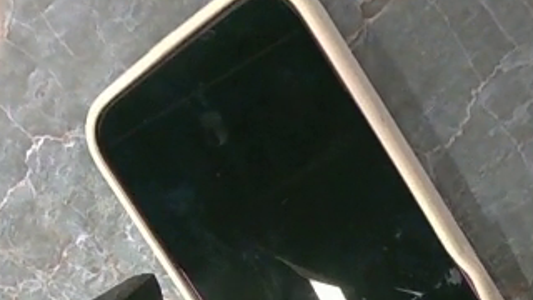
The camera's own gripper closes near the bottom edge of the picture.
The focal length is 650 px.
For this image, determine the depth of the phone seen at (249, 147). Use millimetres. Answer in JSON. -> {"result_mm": 164}
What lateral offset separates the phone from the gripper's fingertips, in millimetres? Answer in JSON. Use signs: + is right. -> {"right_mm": -24}
